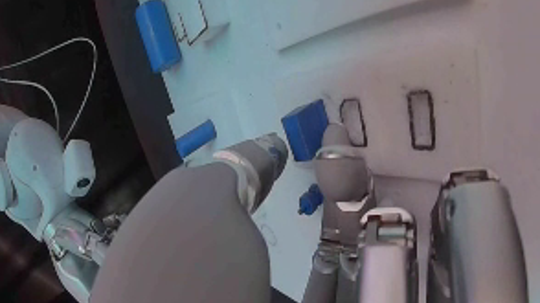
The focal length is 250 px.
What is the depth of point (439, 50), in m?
0.087
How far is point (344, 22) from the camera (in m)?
0.111
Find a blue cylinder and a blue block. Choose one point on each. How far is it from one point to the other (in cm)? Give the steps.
Blue cylinder: pixel (204, 133), depth ~ 22.8 cm
Blue block: pixel (153, 19), depth ~ 21.1 cm
Difference across the image ~ 11.2 cm
Depth difference = 22.8 - 21.1 = 1.7 cm
Distance = sqrt(difference across the image**2 + depth difference**2) = sqrt(11.2**2 + 1.7**2) = 11.3 cm
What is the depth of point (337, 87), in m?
0.131
